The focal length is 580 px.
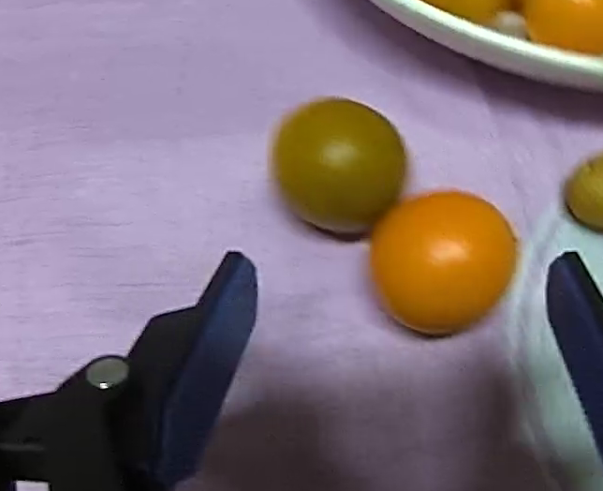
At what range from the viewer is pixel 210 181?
0.18m

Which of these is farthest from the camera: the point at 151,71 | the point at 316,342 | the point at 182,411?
the point at 151,71

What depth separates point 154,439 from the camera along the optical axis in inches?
2.98

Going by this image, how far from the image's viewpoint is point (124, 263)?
0.554 ft

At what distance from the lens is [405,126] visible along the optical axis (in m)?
0.19

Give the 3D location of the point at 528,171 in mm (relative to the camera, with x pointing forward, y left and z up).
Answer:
(176, -74, 22)

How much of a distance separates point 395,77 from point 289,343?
10.2 cm

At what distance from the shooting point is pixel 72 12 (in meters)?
0.22

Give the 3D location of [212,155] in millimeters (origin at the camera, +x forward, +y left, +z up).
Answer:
(185, 29, 29)

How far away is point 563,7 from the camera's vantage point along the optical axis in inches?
6.27

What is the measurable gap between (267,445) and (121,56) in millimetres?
150

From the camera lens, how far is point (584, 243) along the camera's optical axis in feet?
0.54

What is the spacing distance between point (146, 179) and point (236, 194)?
0.101 ft

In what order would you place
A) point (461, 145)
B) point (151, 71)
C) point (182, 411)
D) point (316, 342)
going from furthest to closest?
point (151, 71) > point (461, 145) > point (316, 342) > point (182, 411)

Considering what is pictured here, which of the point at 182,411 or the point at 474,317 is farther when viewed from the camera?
the point at 474,317

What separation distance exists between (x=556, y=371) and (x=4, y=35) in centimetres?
24.3

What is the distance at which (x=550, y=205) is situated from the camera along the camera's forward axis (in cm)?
17.1

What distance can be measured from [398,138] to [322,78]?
0.06 m

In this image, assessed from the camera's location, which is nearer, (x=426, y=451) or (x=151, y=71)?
(x=426, y=451)

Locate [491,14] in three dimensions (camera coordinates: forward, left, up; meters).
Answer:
(0.172, -0.062, 0.076)

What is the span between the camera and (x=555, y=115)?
0.18m

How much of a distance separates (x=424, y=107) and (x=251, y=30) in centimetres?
7.5
